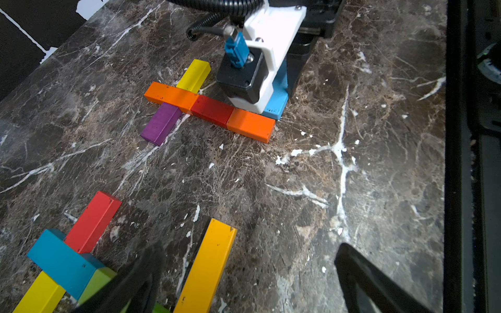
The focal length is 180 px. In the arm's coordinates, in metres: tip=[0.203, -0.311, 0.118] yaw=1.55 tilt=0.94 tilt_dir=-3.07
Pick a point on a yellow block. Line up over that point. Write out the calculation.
Yellow block: pixel (204, 276)
Where the gripper would land: (258, 248)
Offset right in the picture ≈ -0.053 m
Offset up in the picture ≈ -0.022 m
Picture right, in the arm's axes = (cos(yaw), sin(yaw)) = (cos(1.55), sin(1.55)) = (0.021, 1.000)
Picture up, in the arm's axes = (-sin(yaw), cos(yaw)) = (-1.000, 0.021)
Move = offset right * picture right + offset up * picture up = -0.053 * (0.021, 1.000) + (-0.022) * (-1.000, 0.021) = (0.021, -0.053) m
Goal = tip + move = (0.203, -0.311) + (0.021, -0.053) = (0.224, -0.364) m
Length of the move = sqrt(0.021^2 + (-0.053)^2) = 0.057 m
Lined up before moving (within 0.02 m)? 0.057 >= 0.02, so no
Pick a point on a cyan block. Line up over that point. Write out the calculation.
Cyan block: pixel (70, 268)
Where the gripper would land: (258, 248)
Offset right in the picture ≈ -0.202 m
Offset up in the picture ≈ -0.018 m
Picture right, in the arm's axes = (cos(yaw), sin(yaw)) = (cos(1.55), sin(1.55)) = (0.021, 1.000)
Picture up, in the arm's axes = (-sin(yaw), cos(yaw)) = (-1.000, 0.021)
Move = offset right * picture right + offset up * picture up = -0.202 * (0.021, 1.000) + (-0.018) * (-1.000, 0.021) = (0.014, -0.202) m
Goal = tip + move = (0.203, -0.311) + (0.014, -0.202) = (0.217, -0.513) m
Length of the move = sqrt(0.014^2 + (-0.202)^2) = 0.202 m
Lined up before moving (within 0.02 m)? 0.202 >= 0.02, so no
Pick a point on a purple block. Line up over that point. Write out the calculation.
Purple block: pixel (162, 122)
Where the gripper would land: (258, 248)
Offset right in the picture ≈ -0.132 m
Offset up in the picture ≈ 0.151 m
Picture right, in the arm's axes = (cos(yaw), sin(yaw)) = (cos(1.55), sin(1.55)) = (0.021, 1.000)
Picture up, in the arm's axes = (-sin(yaw), cos(yaw)) = (-1.000, 0.021)
Move = offset right * picture right + offset up * picture up = -0.132 * (0.021, 1.000) + 0.151 * (-1.000, 0.021) = (-0.154, -0.129) m
Goal = tip + move = (0.203, -0.311) + (-0.154, -0.129) = (0.049, -0.440) m
Length of the move = sqrt((-0.154)^2 + (-0.129)^2) = 0.201 m
Lined up before moving (within 0.02 m)? 0.201 >= 0.02, so no
